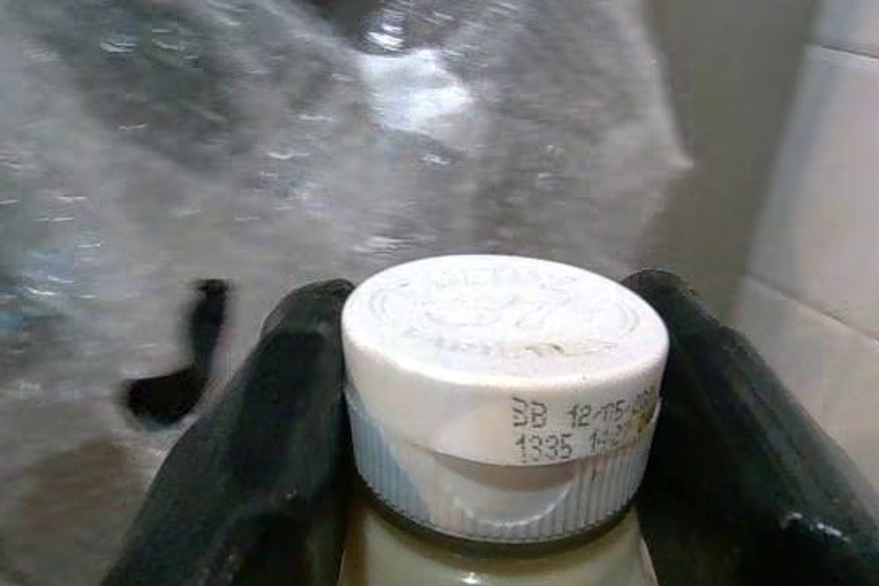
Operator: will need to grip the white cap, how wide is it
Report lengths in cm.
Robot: Side to side, the width of the white cap is about 3cm.
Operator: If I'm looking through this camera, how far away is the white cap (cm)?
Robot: The camera depth at the white cap is 6cm.
